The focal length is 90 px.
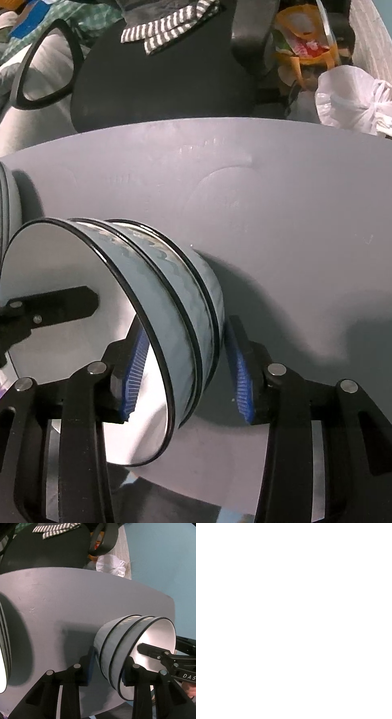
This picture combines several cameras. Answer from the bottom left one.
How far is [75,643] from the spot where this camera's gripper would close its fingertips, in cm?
5.1

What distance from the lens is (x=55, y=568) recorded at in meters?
0.118

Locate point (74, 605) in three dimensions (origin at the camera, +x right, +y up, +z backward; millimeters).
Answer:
(-36, 23, -139)

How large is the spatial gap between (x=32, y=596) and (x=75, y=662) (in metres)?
0.128

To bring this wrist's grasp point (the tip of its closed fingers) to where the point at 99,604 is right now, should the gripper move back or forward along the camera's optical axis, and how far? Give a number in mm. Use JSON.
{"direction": "forward", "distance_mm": 27}

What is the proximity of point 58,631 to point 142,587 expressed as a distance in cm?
20.4

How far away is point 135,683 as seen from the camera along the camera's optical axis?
2.10 inches

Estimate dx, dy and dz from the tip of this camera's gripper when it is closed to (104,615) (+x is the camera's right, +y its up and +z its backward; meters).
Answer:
(0.000, 0.050, -0.033)

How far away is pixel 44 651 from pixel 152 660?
0.579ft

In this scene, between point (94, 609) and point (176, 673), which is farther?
point (94, 609)

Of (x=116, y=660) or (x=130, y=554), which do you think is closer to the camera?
(x=116, y=660)

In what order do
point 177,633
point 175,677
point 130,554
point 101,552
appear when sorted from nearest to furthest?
1. point 175,677
2. point 101,552
3. point 177,633
4. point 130,554

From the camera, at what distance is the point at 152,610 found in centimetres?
22.1

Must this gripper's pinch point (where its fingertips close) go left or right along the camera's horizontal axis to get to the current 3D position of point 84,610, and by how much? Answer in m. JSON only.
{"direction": "left", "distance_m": 0.032}

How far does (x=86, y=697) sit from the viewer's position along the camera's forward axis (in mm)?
159

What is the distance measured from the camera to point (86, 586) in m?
0.144

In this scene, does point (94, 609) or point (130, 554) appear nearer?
point (94, 609)

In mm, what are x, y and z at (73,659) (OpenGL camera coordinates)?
(-42, -65, -144)

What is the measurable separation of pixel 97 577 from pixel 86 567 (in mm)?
508

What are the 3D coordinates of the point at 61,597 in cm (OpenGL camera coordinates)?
(-5.5, 3.6, -12.9)

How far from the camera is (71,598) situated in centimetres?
13.6

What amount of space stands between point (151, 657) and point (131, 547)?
691 mm

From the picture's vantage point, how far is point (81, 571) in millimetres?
136

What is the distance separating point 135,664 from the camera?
73mm

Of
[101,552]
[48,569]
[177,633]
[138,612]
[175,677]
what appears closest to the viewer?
[175,677]

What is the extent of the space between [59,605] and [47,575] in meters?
0.052

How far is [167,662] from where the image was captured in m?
0.083
